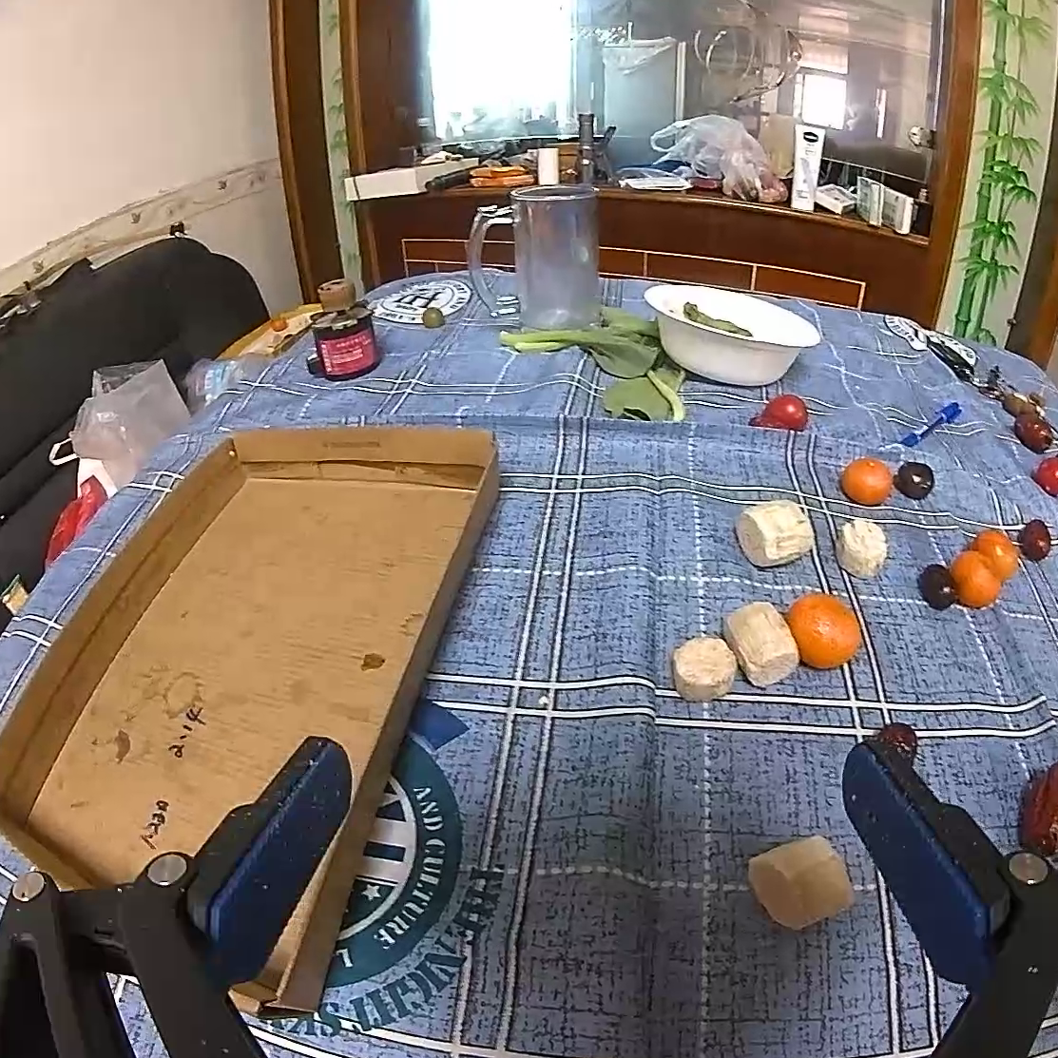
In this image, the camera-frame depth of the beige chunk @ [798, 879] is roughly 16 centimeters.
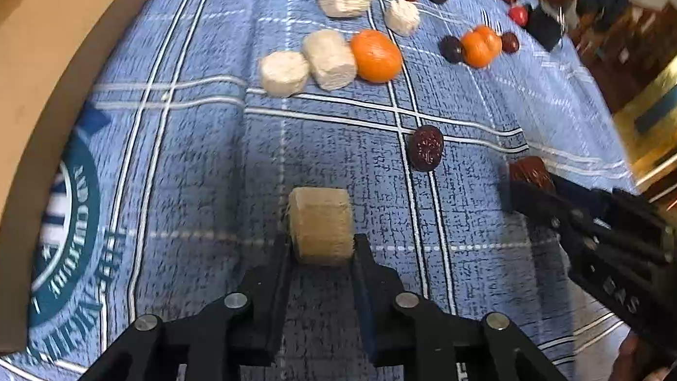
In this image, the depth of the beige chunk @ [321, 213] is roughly 11 centimeters.
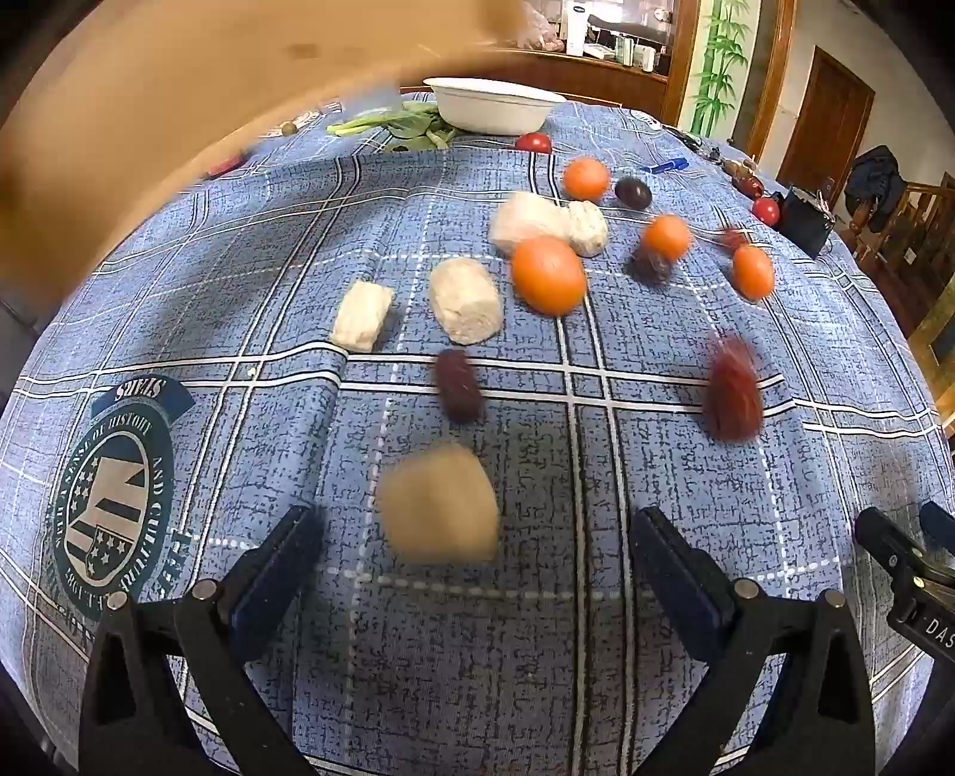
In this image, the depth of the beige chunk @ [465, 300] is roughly 13 centimeters.
